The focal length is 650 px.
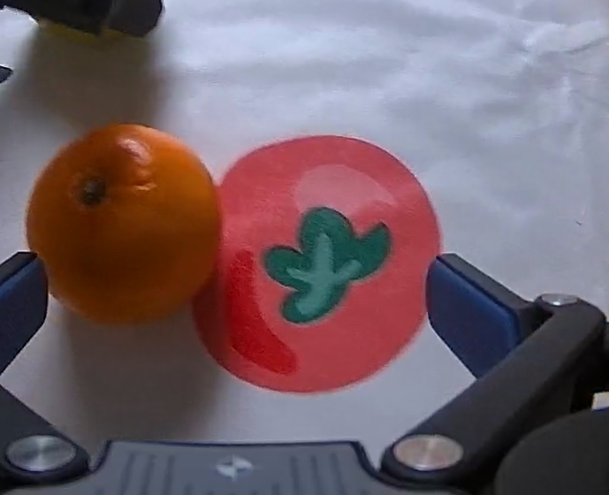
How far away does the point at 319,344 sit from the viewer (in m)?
0.19

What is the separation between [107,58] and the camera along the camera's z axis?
232mm

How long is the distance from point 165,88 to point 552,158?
136 mm

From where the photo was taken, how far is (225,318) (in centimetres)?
19.5

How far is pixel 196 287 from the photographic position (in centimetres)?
18.3

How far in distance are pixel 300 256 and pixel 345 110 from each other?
5.3 cm

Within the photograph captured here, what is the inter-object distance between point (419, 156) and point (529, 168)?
0.120ft

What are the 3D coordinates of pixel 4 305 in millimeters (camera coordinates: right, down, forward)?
(-51, 12, 107)

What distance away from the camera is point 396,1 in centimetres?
23.2

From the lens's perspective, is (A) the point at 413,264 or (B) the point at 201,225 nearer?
(B) the point at 201,225

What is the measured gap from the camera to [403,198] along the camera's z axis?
0.20 m

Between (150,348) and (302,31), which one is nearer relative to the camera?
(150,348)

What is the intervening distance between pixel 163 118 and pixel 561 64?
143mm

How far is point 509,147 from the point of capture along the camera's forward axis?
20.8cm

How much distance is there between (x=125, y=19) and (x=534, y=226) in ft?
0.46

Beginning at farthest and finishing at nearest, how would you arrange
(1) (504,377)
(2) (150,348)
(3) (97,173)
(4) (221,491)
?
(2) (150,348) > (3) (97,173) > (1) (504,377) > (4) (221,491)

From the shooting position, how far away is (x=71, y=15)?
0.15 metres

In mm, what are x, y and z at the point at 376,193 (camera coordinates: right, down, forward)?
(22, -17, 207)

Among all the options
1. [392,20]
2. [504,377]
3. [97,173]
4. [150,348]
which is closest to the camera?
[504,377]

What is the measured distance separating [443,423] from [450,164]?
14.8cm

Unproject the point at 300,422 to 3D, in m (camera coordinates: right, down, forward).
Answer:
(0.000, 0.050, 0.184)

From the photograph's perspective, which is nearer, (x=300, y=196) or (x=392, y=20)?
(x=300, y=196)

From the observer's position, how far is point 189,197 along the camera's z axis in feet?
0.57
